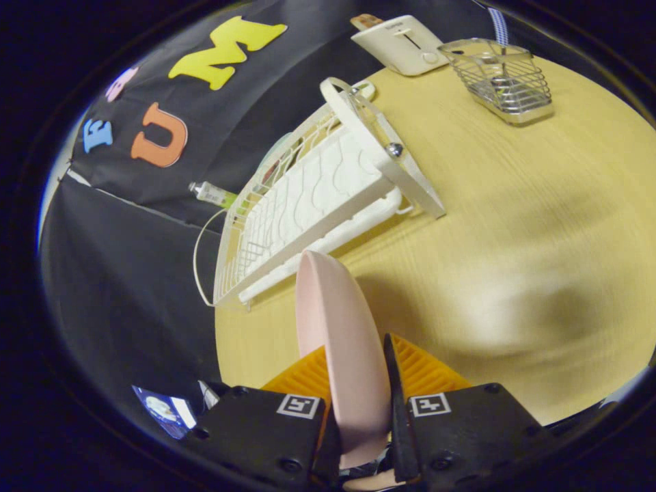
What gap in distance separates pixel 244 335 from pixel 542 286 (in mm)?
491

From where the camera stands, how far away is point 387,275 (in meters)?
0.201

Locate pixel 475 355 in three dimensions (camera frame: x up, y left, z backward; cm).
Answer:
(-9.2, -10.2, -11.2)

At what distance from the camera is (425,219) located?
191 mm

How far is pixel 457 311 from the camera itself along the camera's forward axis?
0.138m

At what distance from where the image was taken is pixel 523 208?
0.390ft

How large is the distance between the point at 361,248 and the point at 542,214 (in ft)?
0.610

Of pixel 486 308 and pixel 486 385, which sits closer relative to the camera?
pixel 486 385

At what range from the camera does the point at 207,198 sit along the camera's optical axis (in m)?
0.585

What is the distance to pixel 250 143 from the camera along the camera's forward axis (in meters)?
0.724

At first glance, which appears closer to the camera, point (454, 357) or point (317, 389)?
point (317, 389)

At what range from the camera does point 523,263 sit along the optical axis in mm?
110

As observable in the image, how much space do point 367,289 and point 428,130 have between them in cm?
24.2

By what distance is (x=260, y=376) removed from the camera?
322 mm

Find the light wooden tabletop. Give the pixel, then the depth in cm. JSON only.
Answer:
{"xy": [539, 225], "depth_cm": 10.5}

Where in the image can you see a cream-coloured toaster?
(402, 44)

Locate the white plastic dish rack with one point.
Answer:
(313, 205)

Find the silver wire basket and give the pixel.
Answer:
(505,82)

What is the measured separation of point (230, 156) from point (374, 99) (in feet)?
2.087

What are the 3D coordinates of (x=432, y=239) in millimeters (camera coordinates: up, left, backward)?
(7, -92, -178)

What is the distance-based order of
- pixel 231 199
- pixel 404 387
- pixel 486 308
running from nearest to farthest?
pixel 404 387, pixel 486 308, pixel 231 199
